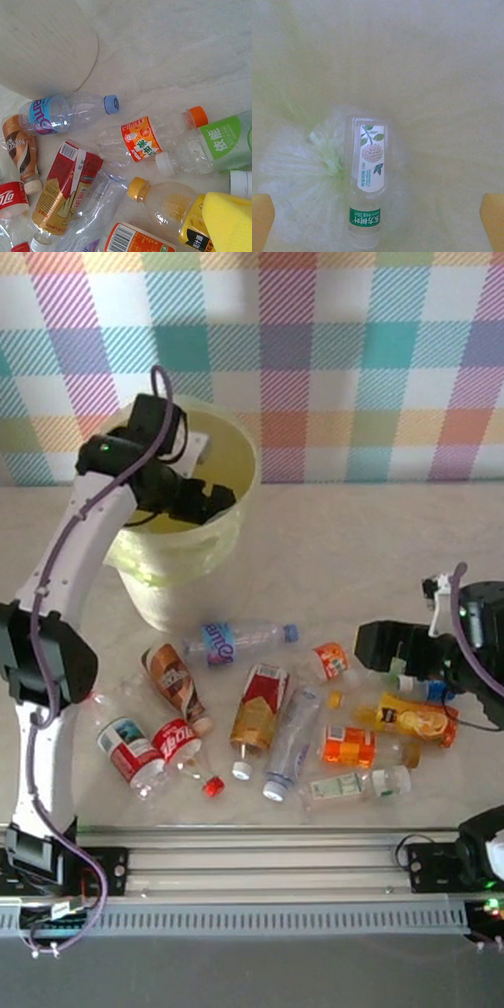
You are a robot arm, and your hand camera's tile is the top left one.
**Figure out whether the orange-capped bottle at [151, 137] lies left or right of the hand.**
Right, judging by the image.

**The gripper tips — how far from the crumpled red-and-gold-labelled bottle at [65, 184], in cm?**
roughly 22 cm

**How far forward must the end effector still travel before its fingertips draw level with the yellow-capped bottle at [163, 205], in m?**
Around 0.11 m forward.

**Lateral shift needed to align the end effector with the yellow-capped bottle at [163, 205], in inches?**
Around 3 in to the right.

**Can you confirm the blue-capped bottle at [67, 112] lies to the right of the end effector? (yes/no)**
no

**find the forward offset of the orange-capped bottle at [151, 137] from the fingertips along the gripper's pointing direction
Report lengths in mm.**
About 171 mm, forward only.

